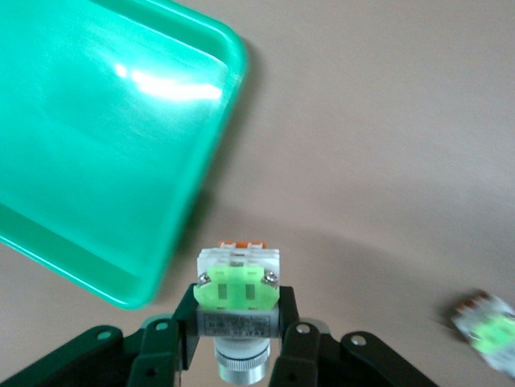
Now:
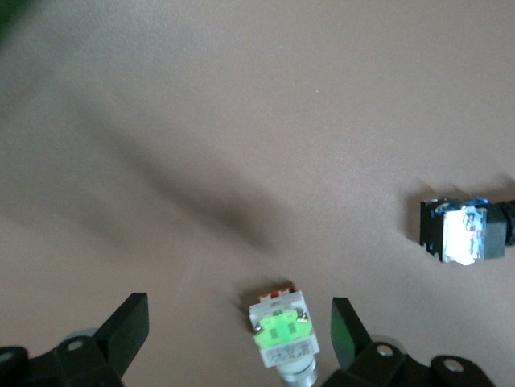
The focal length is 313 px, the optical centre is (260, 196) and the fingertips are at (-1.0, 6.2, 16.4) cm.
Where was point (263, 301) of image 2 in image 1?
[466, 313]
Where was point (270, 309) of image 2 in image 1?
[478, 318]
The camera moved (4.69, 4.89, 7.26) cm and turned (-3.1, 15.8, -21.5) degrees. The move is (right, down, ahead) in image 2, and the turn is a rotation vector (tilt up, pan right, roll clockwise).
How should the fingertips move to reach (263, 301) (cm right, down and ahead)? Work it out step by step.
In image 1: (466, 313)
Lens distortion: small
Corrected for the turn = (466, 313) rotated by (3.1, -15.8, 21.5) degrees = (313, 327)
Shift in x = 313 - 263 = 50 px
Pixels from centre = 313 - 260 = 53 px
Depth = (focal length * move right - pixels from centre * move ahead) / shift = (313 * 4.69 - 53 * 7.26) / 50 = (1467.97 - 384.78) / 50 = 1083.19 / 50 = 21.7 cm
Right of the camera = (x - centre x) * depth / focal length = (263 - 260) * 21.7 / 313 = 0.2 cm
Down from the camera = (y - centre y) * depth / focal length = (301 - 196) * 21.7 / 313 = 7.3 cm
From the fingertips = (right, down, depth) - fingertips = (0.2, 7.3, 21.7) - (-1.0, 6.2, 16.4) = (1.2, 1.1, 5.3) cm
If I closed now, would that point be between the fingertips? no
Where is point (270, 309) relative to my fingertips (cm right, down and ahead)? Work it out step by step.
In image 1: (478, 318)
Lens distortion: small
Corrected for the turn = (478, 318) rotated by (3.1, -15.8, 21.5) degrees = (320, 333)
Shift in x = 320 - 270 = 50 px
Pixels from centre = 320 - 260 = 60 px
Depth = (focal length * move right - pixels from centre * move ahead) / shift = (313 * 4.69 - 60 * 7.26) / 50 = (1467.97 - 435.6) / 50 = 1032.37 / 50 = 20.6 cm
Right of the camera = (x - centre x) * depth / focal length = (270 - 260) * 20.6 / 313 = 0.7 cm
Down from the camera = (y - centre y) * depth / focal length = (309 - 196) * 20.6 / 313 = 7.4 cm
From the fingertips = (right, down, depth) - fingertips = (0.7, 7.4, 20.6) - (-1.0, 6.2, 16.4) = (1.7, 1.2, 4.2) cm
If I closed now, would that point be between the fingertips? no
